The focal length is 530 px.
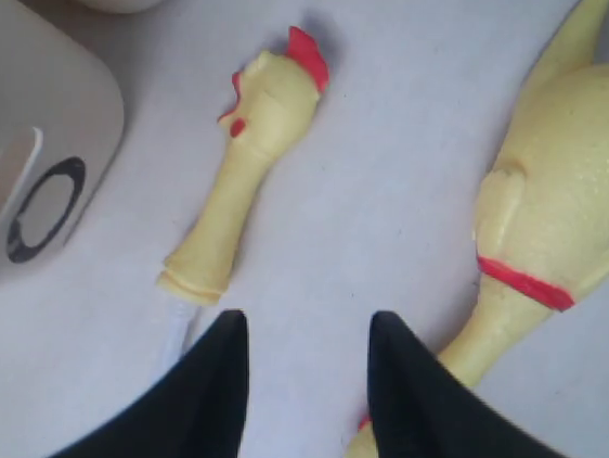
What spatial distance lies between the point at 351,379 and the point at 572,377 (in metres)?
0.128

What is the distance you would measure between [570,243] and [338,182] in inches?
5.13

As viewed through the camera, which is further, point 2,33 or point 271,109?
point 271,109

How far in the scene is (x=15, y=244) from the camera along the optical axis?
10.32 inches

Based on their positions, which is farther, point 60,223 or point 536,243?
point 60,223

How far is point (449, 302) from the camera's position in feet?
1.058

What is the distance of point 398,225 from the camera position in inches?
12.71

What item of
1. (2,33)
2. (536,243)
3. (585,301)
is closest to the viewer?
(2,33)

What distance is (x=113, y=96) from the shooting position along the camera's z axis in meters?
0.295

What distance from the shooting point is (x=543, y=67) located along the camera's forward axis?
0.307m

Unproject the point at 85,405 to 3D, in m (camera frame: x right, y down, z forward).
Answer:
(-0.137, 0.109, 0.340)

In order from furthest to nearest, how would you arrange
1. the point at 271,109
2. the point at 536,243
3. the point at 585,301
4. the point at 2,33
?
the point at 585,301, the point at 271,109, the point at 536,243, the point at 2,33

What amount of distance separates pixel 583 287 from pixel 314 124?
0.559ft

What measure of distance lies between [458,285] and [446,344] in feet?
0.117

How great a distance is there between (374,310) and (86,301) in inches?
7.06

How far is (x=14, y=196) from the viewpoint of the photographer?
0.785 feet

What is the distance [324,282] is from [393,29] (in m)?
0.158

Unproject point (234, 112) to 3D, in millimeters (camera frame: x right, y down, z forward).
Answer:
(-41, -69, 313)

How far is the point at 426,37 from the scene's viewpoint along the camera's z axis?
0.316 m

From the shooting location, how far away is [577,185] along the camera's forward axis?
0.251 m

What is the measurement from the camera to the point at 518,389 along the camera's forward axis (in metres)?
0.321

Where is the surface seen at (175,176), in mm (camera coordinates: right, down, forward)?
(-81, -33, 331)

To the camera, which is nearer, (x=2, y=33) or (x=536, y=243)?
(x=2, y=33)
